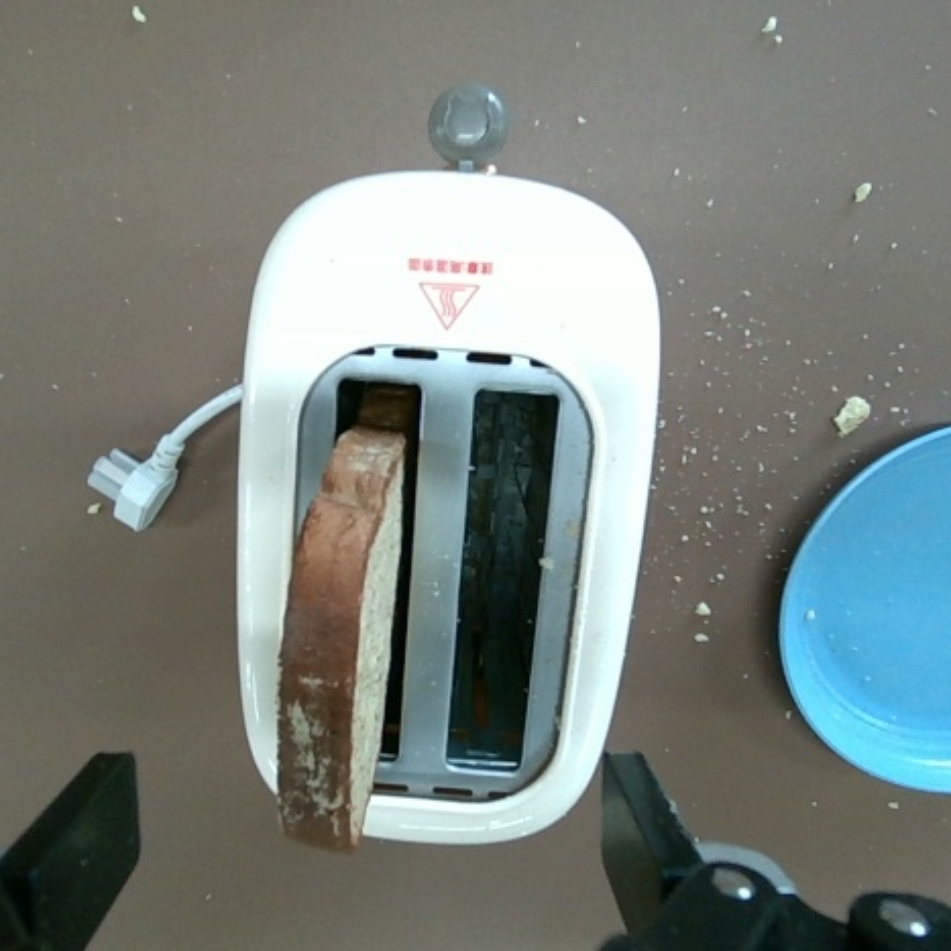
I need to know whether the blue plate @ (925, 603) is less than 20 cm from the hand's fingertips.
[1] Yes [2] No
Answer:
[2]
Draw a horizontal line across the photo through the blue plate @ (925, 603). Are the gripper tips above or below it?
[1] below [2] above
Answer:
[1]
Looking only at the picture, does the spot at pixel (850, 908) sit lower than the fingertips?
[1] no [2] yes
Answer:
[2]
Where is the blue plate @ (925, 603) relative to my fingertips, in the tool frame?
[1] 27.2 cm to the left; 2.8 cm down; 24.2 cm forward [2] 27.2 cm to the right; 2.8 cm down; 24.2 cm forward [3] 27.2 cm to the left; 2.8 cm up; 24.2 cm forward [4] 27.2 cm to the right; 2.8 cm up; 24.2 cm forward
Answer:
[2]
